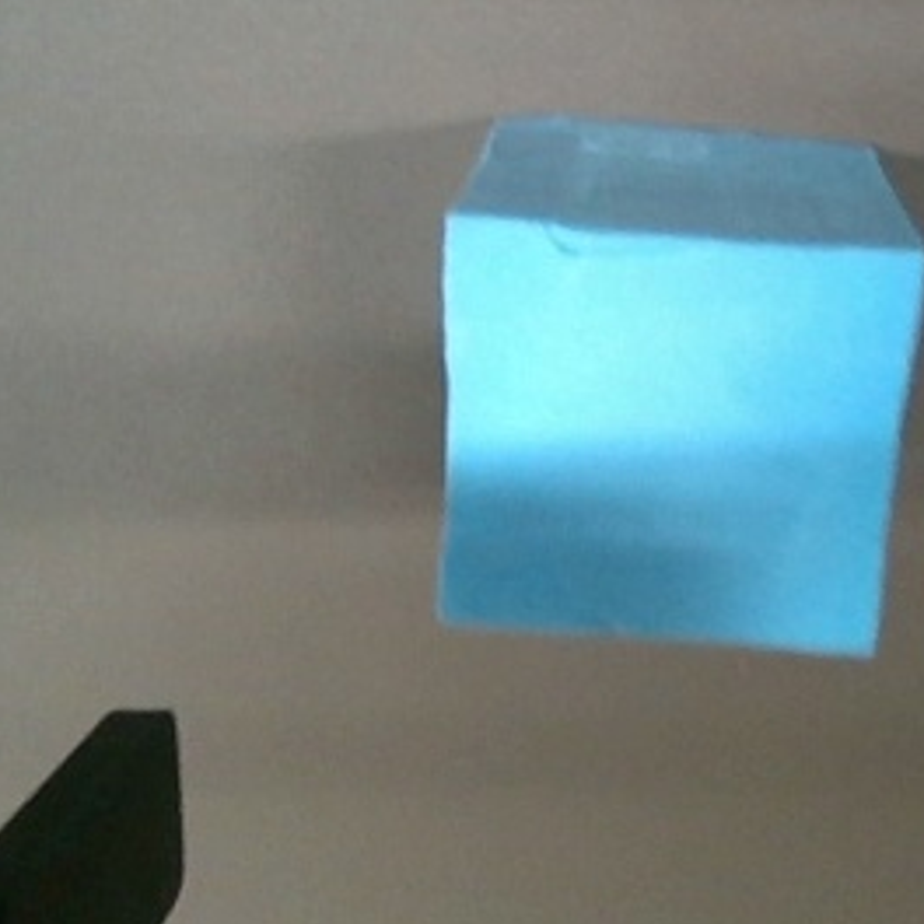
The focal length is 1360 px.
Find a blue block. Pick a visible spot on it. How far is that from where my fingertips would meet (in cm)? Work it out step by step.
Where the fingertips would meet: at (580, 801), depth ≈ 16.4 cm
Blue block: at (680, 306), depth ≈ 16.6 cm
Forward = object depth - fingertip depth = 16.6 - 16.4 = 0.2 cm
Right of the fingertips ≈ 1.2 cm
Down from the fingertips ≈ -6.0 cm
Distance = √(forward² + right² + down²) = √(0.2² + 1.2² + (-6.0)²) = 6.1 cm
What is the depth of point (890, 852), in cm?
26.7
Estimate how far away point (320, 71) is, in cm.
21.7
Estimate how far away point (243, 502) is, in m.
0.243
